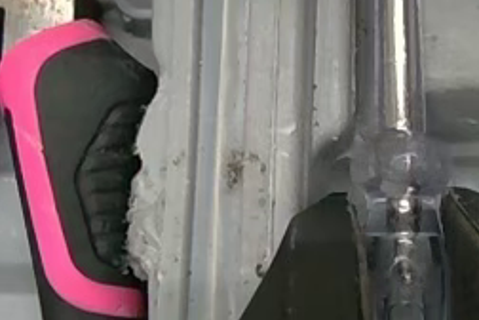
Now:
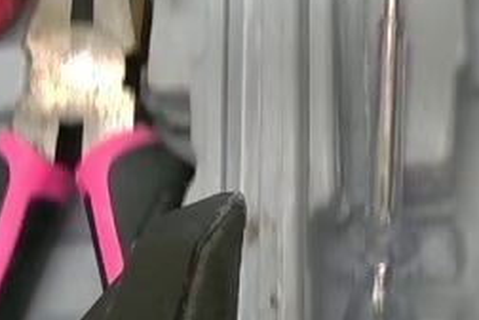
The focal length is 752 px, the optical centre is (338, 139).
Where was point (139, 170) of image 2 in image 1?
[80, 80]
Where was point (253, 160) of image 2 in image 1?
[238, 74]
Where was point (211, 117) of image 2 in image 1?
[181, 11]
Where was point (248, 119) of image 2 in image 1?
[231, 15]
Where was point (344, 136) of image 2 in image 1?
[363, 44]
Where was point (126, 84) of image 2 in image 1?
out of view
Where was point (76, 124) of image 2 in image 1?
out of view
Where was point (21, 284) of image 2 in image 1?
out of view
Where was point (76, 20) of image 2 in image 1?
out of view
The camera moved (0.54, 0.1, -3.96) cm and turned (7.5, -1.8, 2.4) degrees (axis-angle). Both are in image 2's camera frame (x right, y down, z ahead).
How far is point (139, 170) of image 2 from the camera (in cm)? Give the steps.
Same point in image 1: (80, 80)
Lens distortion: small
Corrected for the turn = (80, 80) rotated by (-7.5, 1.8, -2.4) degrees = (106, 189)
Disparity in x = 106 - 139 = -33 px
Pixels from centre = 106 - 338 = -232 px
Depth = (focal length · move right - pixels from centre · move ahead) / disparity = (752 · 0.54 - (-232) · (-3.96)) / (-33) = (406.08 - 918.72) / (-33) = -512.64 / (-33) = 15.5 cm
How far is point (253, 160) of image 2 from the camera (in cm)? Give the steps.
Same point in image 1: (238, 74)
Lens distortion: small
Corrected for the turn = (238, 74) rotated by (-7.5, 1.8, -2.4) degrees = (262, 176)
Disparity in y = 176 - 160 = 16 px
Pixels from centre = 176 - 139 = 37 px
Depth = (focal length · move down - pixels from centre · move ahead) / disparity = (752 · 0.1 - 37 · (-3.96)) / 16 = (75.2 - (-146.52)) / 16 = 221.72 / 16 = 13.9 cm
